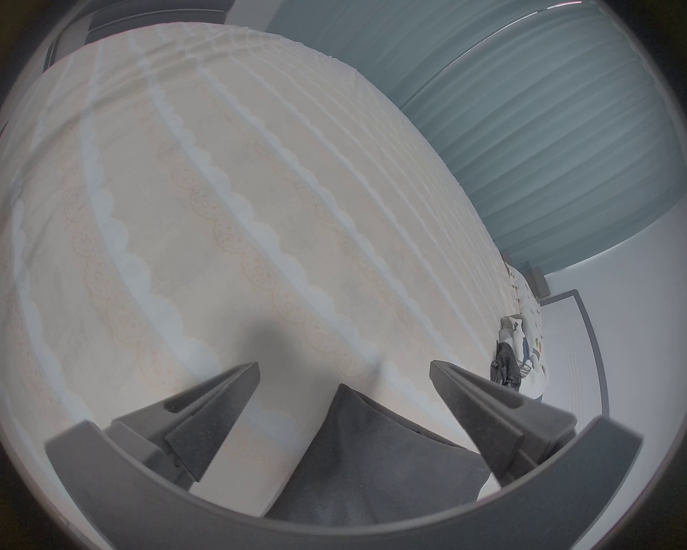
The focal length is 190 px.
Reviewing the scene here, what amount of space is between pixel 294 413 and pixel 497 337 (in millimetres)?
525

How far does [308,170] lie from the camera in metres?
0.166

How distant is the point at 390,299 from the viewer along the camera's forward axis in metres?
0.172

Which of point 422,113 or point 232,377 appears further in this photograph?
point 422,113

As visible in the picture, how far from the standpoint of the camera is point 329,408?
104mm

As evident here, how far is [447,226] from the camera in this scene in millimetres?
365

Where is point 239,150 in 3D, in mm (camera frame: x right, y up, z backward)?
(-87, 105, -126)

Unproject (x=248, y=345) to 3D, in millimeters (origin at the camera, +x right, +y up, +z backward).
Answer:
(-51, -38, -91)

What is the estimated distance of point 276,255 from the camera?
119 millimetres

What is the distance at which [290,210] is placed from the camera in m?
0.138

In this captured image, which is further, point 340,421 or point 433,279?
point 433,279

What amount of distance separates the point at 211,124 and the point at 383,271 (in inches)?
8.45

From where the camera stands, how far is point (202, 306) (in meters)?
0.083

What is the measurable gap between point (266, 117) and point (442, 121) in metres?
1.354

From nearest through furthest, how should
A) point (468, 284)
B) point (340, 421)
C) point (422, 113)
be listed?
point (340, 421) → point (468, 284) → point (422, 113)

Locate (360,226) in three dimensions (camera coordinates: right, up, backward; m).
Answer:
(0.018, 0.048, -0.181)

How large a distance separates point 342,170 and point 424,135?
1316mm

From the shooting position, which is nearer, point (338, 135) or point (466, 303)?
point (338, 135)

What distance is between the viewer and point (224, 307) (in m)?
0.091

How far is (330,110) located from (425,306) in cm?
34.1

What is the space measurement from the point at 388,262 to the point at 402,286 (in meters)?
0.029

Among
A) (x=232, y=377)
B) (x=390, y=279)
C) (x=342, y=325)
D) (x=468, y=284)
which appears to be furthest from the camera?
(x=468, y=284)

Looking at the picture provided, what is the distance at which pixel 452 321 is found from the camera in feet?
0.779
